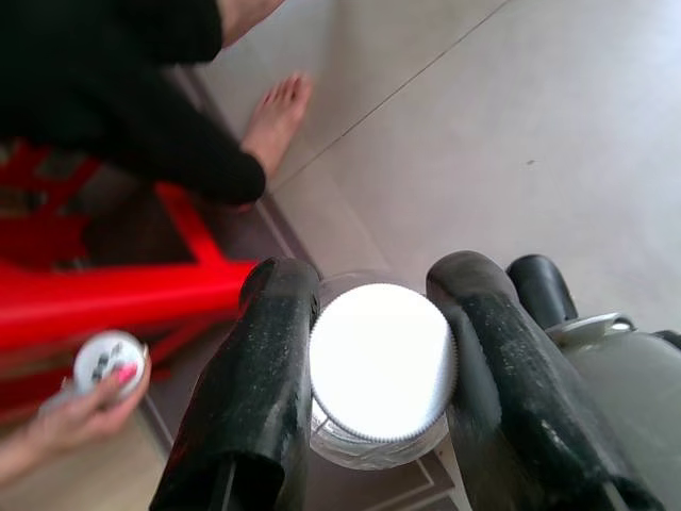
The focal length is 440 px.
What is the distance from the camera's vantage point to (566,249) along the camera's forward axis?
0.582 meters

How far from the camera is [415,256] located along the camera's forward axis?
654 millimetres

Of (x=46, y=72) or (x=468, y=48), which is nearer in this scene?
(x=46, y=72)

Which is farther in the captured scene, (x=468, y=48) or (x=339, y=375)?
(x=468, y=48)

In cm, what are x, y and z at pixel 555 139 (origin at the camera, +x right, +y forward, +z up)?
(28.5, 58.3, 15.3)

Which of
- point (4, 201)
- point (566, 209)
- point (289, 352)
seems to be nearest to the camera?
point (289, 352)

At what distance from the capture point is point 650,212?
0.549m

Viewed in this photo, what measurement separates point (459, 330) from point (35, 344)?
464mm

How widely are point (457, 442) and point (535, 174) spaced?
0.583 metres

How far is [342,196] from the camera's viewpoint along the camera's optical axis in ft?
2.276

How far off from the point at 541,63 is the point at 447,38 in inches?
5.37

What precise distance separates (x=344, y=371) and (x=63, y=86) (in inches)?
14.08

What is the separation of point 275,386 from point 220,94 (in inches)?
31.58

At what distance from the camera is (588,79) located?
0.568 metres

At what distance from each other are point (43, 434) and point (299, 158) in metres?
0.499

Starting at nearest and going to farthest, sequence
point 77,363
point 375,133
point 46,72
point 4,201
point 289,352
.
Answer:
1. point 289,352
2. point 46,72
3. point 77,363
4. point 375,133
5. point 4,201

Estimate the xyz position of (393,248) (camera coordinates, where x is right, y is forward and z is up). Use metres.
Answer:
(0.074, 0.667, 0.007)

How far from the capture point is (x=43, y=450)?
1.373ft

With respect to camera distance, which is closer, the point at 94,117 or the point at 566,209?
the point at 94,117

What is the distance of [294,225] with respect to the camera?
72.3 centimetres

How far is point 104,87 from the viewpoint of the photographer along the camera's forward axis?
1.136 ft

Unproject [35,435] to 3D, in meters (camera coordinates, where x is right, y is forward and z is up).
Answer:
(-0.299, 0.415, -0.177)

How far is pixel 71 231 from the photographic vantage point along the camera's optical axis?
0.874 m
